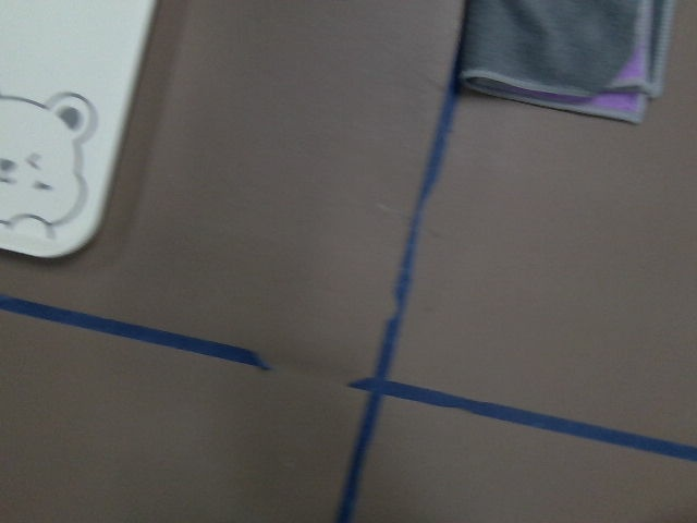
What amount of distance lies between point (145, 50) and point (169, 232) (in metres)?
0.124

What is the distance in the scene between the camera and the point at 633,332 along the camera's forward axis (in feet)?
1.119

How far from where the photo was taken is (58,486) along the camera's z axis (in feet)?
1.116

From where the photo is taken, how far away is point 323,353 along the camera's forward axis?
34.1cm

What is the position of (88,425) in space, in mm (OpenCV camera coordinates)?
(-177, 112, 340)

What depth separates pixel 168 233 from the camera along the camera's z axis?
341mm

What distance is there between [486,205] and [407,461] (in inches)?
7.13

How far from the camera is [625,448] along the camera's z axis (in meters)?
0.341

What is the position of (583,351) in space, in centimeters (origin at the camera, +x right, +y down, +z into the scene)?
(15.8, 6.2, 34.1)

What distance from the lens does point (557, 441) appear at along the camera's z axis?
341 mm

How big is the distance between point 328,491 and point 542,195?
0.811 ft

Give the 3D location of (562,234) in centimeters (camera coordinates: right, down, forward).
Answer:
(14.4, -1.7, 34.1)

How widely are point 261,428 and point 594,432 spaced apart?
0.225m

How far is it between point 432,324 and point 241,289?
132 millimetres

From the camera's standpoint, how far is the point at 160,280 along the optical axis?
341 millimetres

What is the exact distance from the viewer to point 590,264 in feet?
1.118

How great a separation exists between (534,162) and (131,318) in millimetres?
292

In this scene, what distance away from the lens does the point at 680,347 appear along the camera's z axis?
1.119ft
